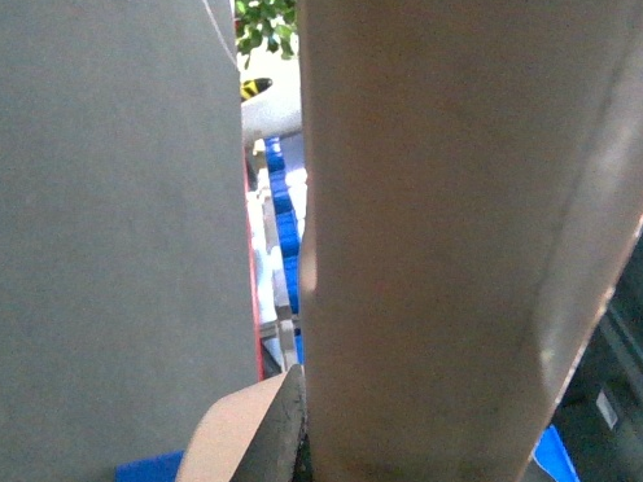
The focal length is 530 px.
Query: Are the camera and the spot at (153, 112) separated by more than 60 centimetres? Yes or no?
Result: yes
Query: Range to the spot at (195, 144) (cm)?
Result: about 91.1 centimetres
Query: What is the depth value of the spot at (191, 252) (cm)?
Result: about 72.4 centimetres
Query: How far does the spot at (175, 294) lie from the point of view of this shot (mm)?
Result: about 618 millimetres
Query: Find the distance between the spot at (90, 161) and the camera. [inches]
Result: about 19.8 inches
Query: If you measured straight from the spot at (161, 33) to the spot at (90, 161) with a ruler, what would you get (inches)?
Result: about 18.7 inches
